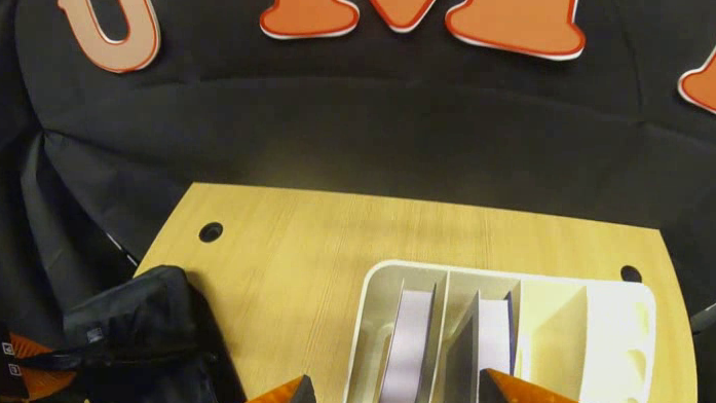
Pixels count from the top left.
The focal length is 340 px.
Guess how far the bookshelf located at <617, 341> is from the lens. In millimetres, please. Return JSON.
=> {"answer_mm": 245}
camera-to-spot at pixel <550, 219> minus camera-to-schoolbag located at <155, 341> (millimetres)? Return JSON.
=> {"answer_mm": 184}
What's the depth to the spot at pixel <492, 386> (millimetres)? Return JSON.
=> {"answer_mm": 117}
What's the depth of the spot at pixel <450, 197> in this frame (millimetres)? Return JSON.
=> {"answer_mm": 597}
